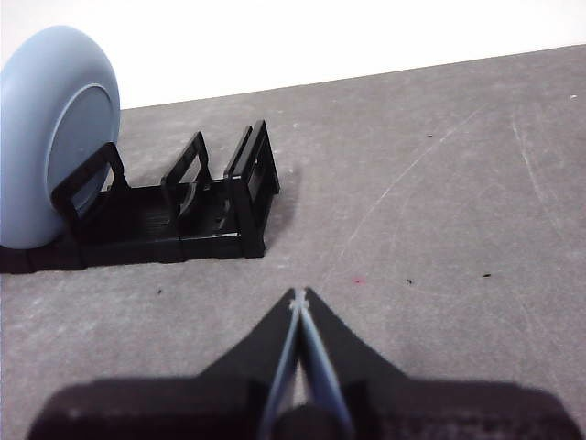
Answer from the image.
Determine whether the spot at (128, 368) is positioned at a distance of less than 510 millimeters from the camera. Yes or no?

Yes.

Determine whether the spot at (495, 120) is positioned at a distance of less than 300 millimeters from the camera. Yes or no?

No.

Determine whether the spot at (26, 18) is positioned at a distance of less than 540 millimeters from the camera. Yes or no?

No.

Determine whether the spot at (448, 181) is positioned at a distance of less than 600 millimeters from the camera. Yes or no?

Yes.

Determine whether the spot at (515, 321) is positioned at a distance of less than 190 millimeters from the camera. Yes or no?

No.

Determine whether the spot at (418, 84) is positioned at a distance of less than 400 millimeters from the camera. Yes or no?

No.

